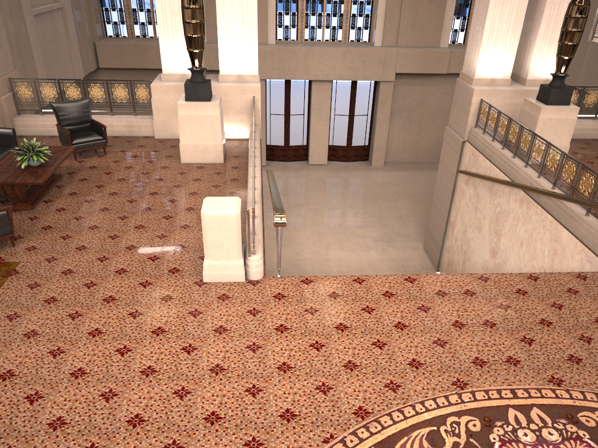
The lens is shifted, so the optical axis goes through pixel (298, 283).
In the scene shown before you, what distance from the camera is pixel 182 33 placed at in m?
8.93

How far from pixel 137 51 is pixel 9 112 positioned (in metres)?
6.72

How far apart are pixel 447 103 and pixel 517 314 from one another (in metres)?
13.6

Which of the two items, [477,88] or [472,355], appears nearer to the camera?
[472,355]

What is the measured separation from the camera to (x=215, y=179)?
26.1 feet

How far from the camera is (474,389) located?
4219mm

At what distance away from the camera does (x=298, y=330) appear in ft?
15.8

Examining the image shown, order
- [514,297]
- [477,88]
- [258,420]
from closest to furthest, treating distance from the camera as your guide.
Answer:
1. [258,420]
2. [514,297]
3. [477,88]

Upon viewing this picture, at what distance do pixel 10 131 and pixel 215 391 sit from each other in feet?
19.6

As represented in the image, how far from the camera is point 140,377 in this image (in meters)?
4.22

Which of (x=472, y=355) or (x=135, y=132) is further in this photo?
(x=135, y=132)

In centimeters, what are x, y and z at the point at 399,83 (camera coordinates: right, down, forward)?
(320, -637, 1643)

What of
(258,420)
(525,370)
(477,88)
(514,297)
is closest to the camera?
(258,420)

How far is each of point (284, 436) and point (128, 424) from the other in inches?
45.6

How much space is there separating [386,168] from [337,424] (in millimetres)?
14482

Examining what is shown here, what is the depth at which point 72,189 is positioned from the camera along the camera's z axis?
7467 mm

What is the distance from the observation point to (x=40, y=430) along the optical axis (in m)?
3.73

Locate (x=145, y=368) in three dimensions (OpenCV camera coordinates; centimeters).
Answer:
(-129, 72, 431)

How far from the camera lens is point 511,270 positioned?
326 inches

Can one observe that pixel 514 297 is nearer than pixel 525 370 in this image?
No

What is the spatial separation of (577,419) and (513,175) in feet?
17.2

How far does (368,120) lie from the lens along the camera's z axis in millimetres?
16905

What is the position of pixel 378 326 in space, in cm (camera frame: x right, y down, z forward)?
(75, 41, 490)
